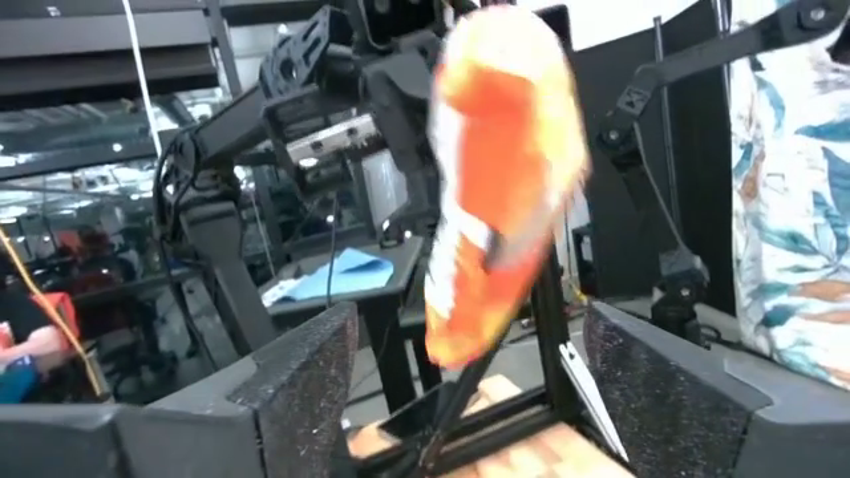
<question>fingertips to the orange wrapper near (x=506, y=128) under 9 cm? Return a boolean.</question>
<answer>true</answer>
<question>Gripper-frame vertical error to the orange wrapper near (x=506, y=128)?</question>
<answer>up 4.5 cm</answer>
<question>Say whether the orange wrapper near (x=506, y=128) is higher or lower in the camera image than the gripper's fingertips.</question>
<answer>higher</answer>
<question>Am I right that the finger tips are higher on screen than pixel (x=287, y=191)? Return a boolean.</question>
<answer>false</answer>
